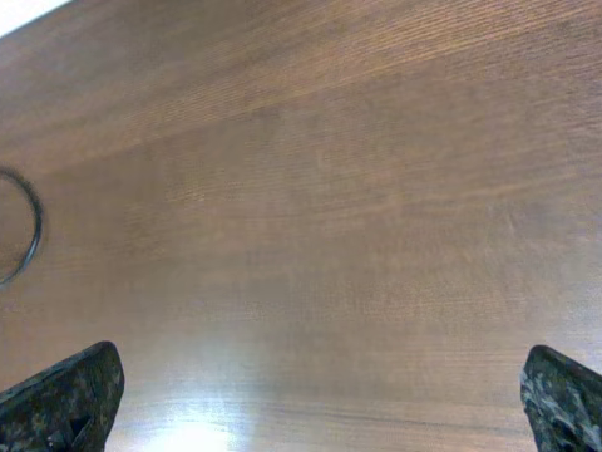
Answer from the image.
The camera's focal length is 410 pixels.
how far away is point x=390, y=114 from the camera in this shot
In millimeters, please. 282 mm from the camera.
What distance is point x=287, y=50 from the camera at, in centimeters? It's about 30.9 cm away.
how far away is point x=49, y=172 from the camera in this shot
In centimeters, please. The depth is 43.0 cm.
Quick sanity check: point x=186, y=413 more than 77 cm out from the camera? No.
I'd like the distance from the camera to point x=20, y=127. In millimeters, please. Estimated at 441 mm.
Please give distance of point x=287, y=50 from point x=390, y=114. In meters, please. I'd say 0.095 m.
